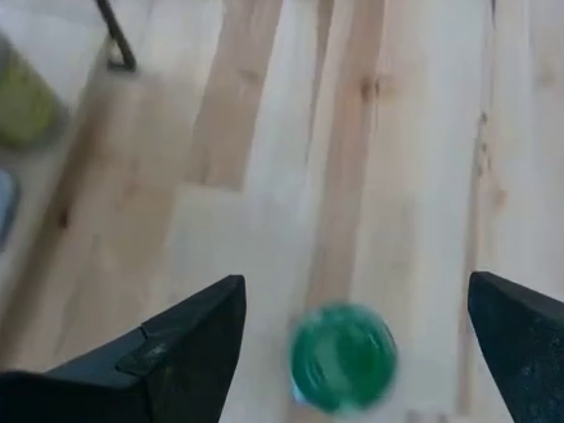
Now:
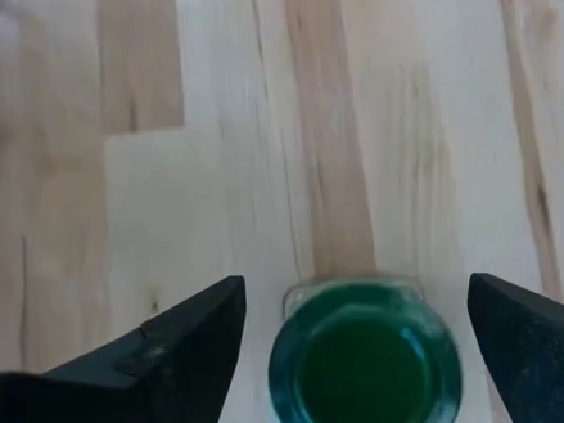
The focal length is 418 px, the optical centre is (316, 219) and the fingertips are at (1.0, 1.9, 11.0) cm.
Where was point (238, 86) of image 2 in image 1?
[284, 178]
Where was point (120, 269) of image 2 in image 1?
[161, 279]
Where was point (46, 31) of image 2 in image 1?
[165, 99]
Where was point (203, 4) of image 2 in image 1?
[279, 111]
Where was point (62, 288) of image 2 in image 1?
[112, 281]
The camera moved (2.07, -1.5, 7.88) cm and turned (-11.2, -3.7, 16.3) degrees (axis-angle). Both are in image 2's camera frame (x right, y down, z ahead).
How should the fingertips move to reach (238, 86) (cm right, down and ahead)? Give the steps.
Match in image 1: (284, 178)
Lens distortion: small
Corrected for the turn = (284, 178) rotated by (11.2, 3.7, -16.3) degrees = (288, 102)
Disparity in x = 288 - 238 = 50 px
Pixels from centre = 288 - 316 = -28 px
Depth = (focal length * move right - pixels from centre * move ahead) / disparity = (418 * 2.07 - (-28) * 7.88) / 50 = (865.26 - (-220.64)) / 50 = 1085.9 / 50 = 21.7 cm
Right of the camera = (x - centre x) * depth / focal length = (238 - 316) * 21.7 / 418 = -4.0 cm
Down from the camera = (y - centre y) * depth / focal length = (86 - 219) * 21.7 / 418 = -6.9 cm
Offset = (right, down, depth) - fingertips = (-4.0, -6.9, 21.7) - (1.0, 1.9, 11.0) = (-5.0, -8.8, 10.7) cm
Between the fingers? no
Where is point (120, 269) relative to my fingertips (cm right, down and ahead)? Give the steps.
Match in image 1: (161, 279)
Lens distortion: small
Corrected for the turn = (161, 279) rotated by (11.2, 3.7, -16.3) degrees = (204, 233)
Disparity in x = 204 - 120 = 84 px
Pixels from centre = 204 - 316 = -112 px
Depth = (focal length * move right - pixels from centre * move ahead) / disparity = (418 * 2.07 - (-112) * 7.88) / 84 = (865.26 - (-882.56)) / 84 = 1747.82 / 84 = 20.8 cm
Right of the camera = (x - centre x) * depth / focal length = (120 - 316) * 20.8 / 418 = -9.8 cm
Down from the camera = (y - centre y) * depth / focal length = (269 - 219) * 20.8 / 418 = 2.5 cm
Offset = (right, down, depth) - fingertips = (-9.8, 2.5, 20.8) - (1.0, 1.9, 11.0) = (-10.8, 0.6, 9.8) cm
Between the fingers? no
